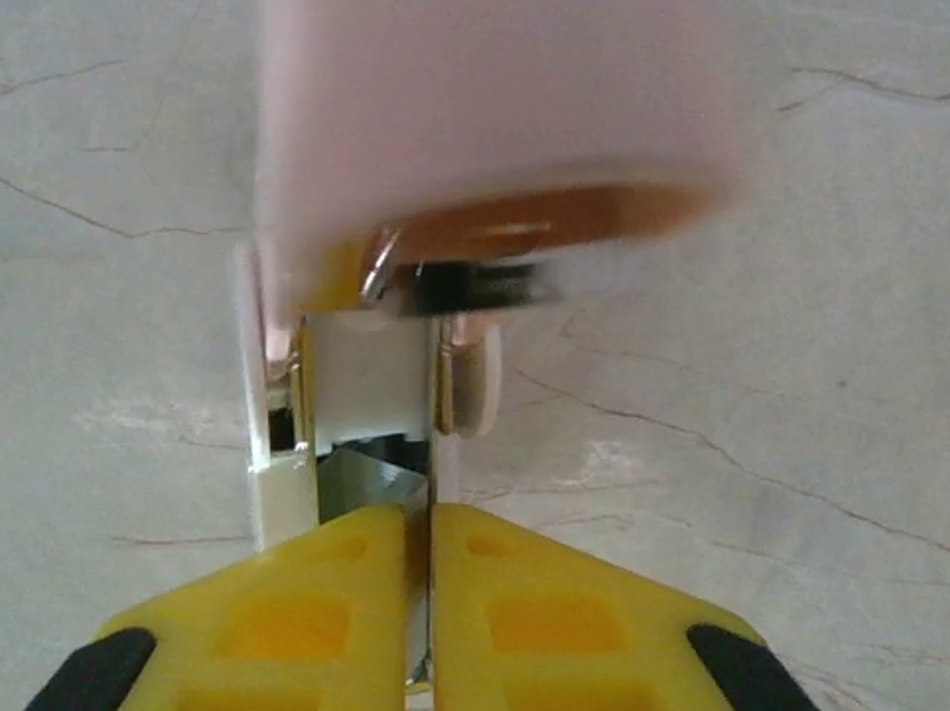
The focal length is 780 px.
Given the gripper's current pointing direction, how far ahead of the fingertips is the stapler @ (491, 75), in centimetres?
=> Around 1.1 cm to go.
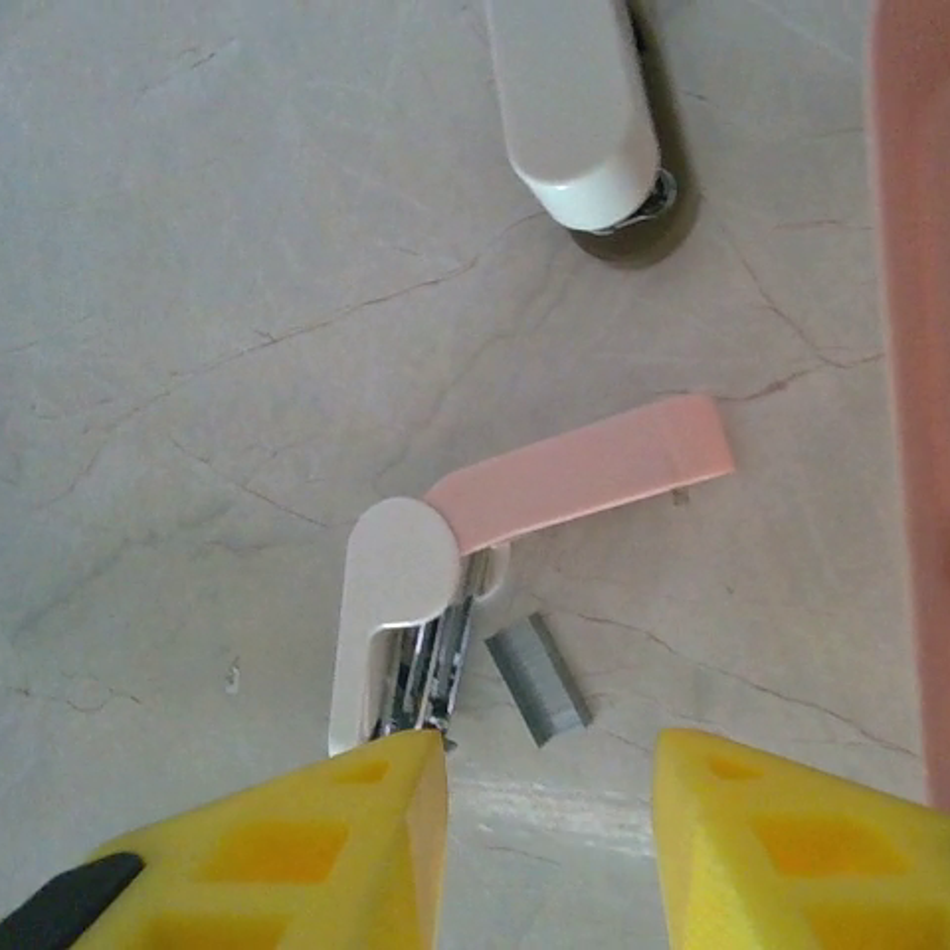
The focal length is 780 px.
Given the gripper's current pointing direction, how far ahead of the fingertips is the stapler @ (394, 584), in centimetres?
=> Around 6.4 cm to go.
